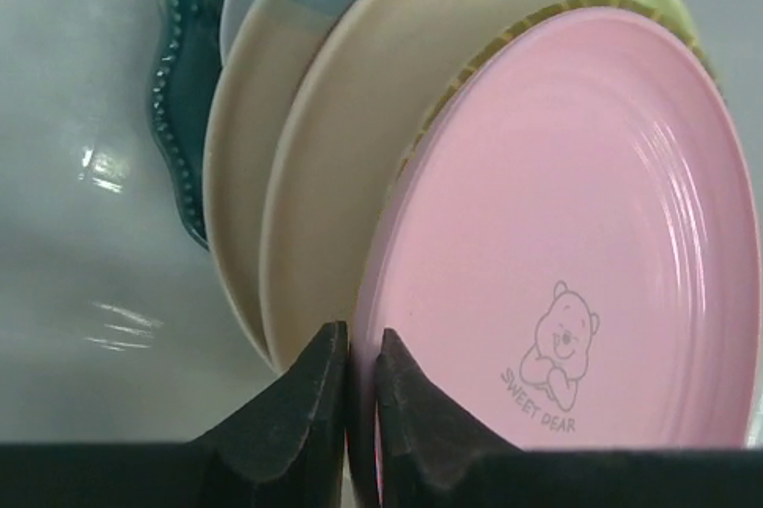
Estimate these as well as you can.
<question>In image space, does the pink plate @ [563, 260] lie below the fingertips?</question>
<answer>Nope</answer>
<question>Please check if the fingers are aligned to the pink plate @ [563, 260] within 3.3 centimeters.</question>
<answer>Nope</answer>
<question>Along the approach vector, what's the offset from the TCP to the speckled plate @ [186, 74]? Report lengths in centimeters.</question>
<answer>10.4</answer>
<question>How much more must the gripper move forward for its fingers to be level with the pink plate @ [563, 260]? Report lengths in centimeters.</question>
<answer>4.2</answer>
